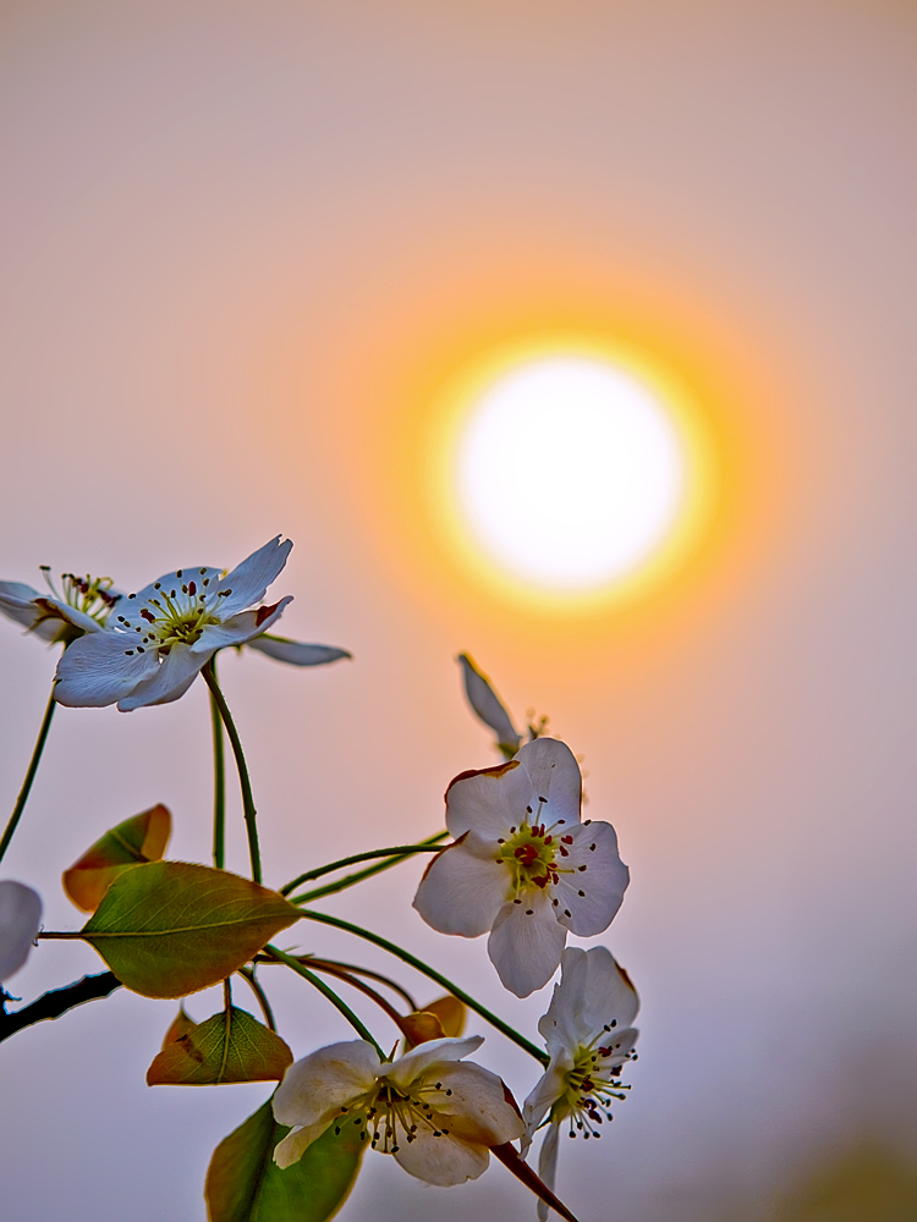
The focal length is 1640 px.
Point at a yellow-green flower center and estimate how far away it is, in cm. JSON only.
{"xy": [394, 1115], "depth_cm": 20.1}
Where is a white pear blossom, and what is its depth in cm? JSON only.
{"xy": [522, 865], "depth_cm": 21.0}
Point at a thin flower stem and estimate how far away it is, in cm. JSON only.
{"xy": [434, 976], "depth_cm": 20.7}
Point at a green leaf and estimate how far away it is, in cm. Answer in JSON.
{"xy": [182, 925], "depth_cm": 18.4}
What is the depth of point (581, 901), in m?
0.209
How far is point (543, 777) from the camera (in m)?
0.209
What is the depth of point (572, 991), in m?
0.209
